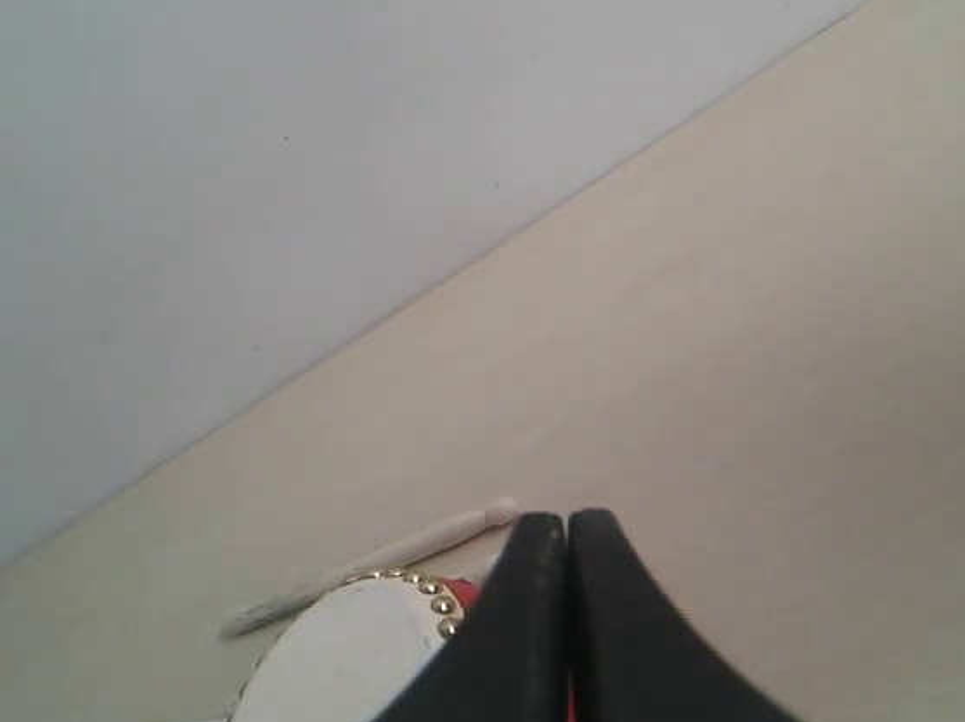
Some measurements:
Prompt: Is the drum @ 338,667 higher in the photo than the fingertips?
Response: No

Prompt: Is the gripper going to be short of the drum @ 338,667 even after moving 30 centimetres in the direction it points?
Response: No

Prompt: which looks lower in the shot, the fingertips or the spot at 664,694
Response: The spot at 664,694

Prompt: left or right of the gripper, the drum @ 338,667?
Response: left

